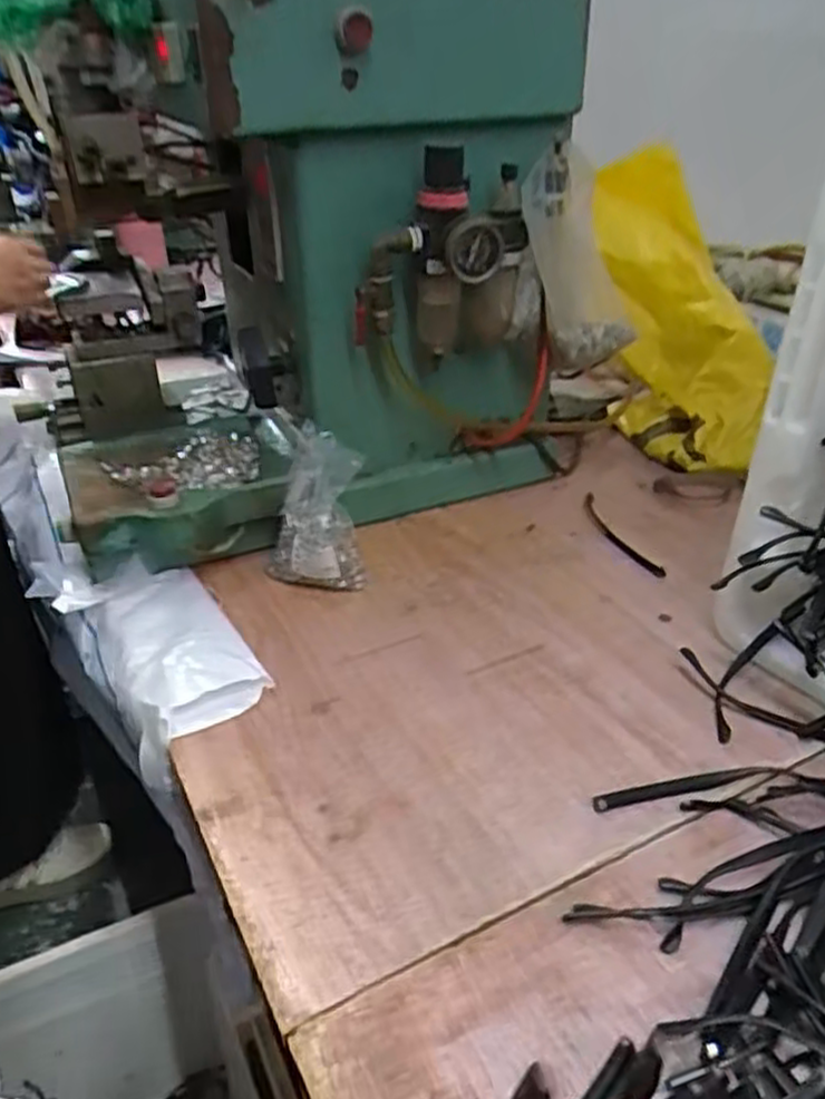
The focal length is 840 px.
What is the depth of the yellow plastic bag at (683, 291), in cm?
83.3
